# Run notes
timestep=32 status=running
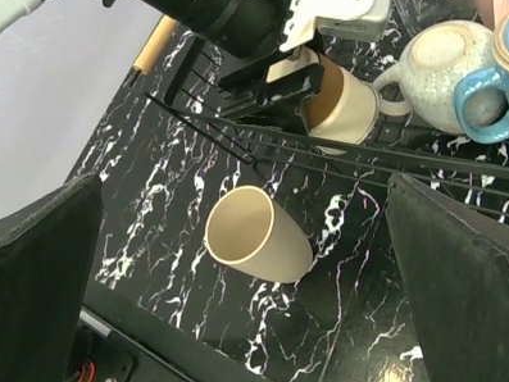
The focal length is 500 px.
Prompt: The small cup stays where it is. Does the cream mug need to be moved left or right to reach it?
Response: left

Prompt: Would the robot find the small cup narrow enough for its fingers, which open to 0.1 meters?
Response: yes

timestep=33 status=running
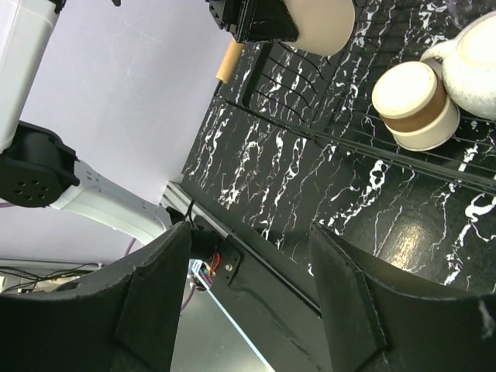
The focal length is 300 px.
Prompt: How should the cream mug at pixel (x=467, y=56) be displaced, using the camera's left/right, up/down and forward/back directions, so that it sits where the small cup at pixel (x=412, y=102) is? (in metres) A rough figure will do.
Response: left: 0.04, down: 0.04 and forward: 0.03

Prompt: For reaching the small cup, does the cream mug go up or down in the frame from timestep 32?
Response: down

